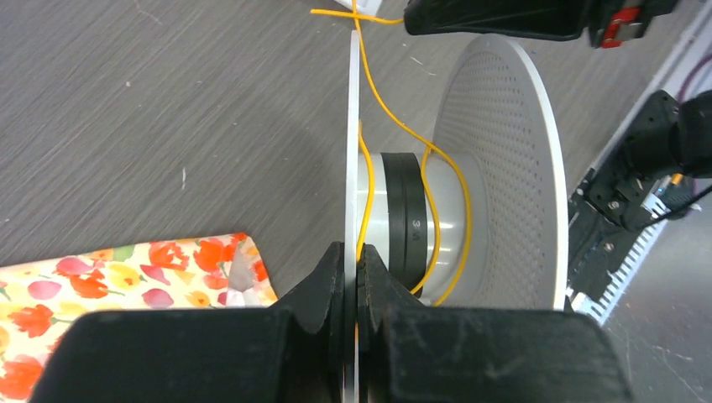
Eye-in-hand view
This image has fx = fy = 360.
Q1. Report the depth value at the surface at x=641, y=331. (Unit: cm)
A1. 46.3 cm.

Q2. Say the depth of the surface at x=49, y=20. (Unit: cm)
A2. 39.6 cm.

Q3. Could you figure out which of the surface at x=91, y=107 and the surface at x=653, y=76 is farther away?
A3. The surface at x=653, y=76.

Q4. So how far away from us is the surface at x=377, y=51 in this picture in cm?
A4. 45.1 cm.

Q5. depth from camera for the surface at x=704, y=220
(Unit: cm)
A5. 49.5 cm.

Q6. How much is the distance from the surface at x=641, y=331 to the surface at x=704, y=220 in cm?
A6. 18.4 cm.

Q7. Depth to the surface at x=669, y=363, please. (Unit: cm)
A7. 46.3 cm.

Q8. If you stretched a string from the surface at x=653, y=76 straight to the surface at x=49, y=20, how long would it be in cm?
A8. 77.0 cm.

